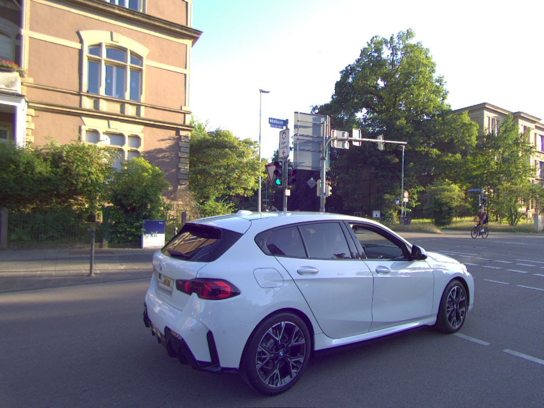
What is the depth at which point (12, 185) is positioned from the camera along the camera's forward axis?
37.8ft

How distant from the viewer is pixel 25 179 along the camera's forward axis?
458 inches

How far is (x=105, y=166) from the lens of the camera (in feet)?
46.9

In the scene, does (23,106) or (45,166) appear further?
(23,106)

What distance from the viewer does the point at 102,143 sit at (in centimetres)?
1640

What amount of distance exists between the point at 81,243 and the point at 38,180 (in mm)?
2830

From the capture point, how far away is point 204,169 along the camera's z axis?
18598 mm

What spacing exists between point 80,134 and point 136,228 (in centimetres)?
643

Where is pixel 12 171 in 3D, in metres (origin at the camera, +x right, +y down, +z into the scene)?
(-9.05, -1.08, 11.90)

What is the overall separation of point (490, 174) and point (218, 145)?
31.5m

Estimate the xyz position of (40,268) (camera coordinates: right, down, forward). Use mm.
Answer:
(-5494, 1485, 8074)

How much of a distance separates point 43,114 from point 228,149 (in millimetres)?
8560

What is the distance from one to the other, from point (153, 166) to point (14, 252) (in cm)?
612

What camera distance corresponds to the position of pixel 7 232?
11.8 meters

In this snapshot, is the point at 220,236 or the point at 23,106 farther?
the point at 23,106

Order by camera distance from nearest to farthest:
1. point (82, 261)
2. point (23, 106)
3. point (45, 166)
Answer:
point (82, 261) → point (45, 166) → point (23, 106)

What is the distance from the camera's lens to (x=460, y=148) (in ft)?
161

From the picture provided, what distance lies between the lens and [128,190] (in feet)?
40.1

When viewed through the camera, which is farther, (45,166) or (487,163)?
(487,163)

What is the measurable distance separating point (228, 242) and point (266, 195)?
73183 millimetres

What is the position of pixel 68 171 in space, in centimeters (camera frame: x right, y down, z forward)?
(-758, -116, 1268)

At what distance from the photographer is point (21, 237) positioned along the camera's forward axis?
459 inches

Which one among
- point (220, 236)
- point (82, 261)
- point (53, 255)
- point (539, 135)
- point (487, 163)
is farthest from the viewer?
point (539, 135)
